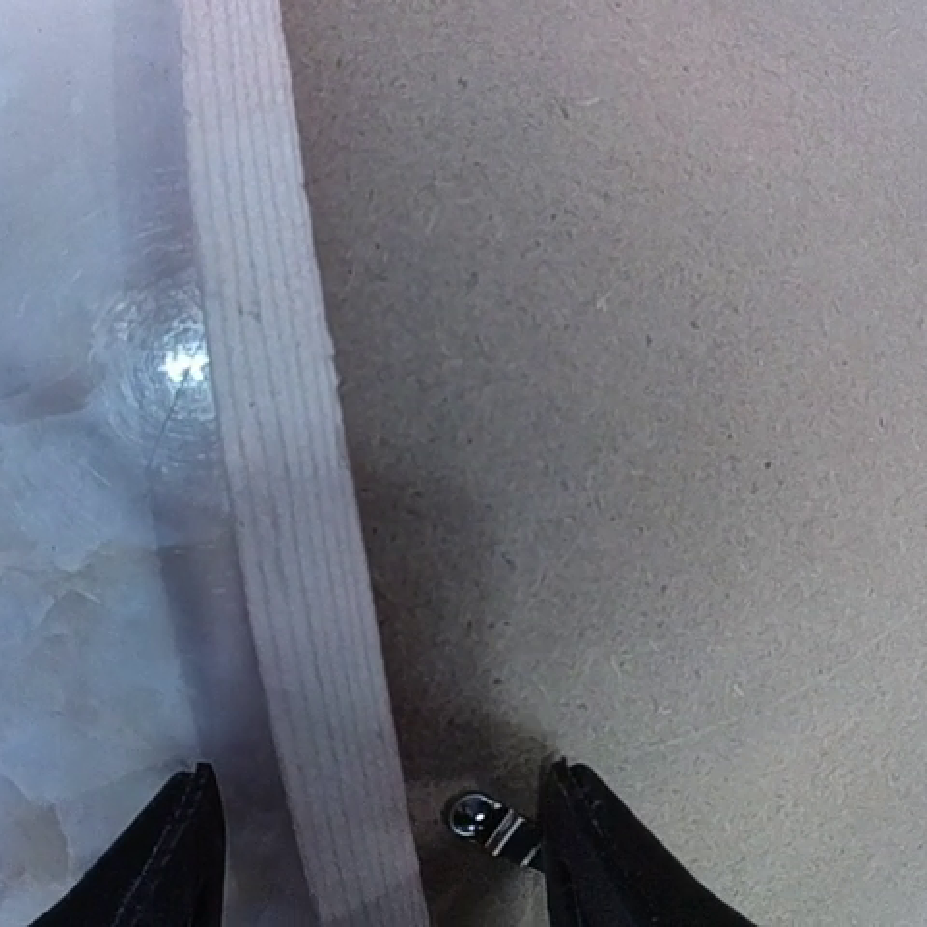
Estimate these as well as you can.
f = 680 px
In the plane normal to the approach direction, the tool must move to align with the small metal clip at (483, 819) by 0.016m right and 0.006m down.
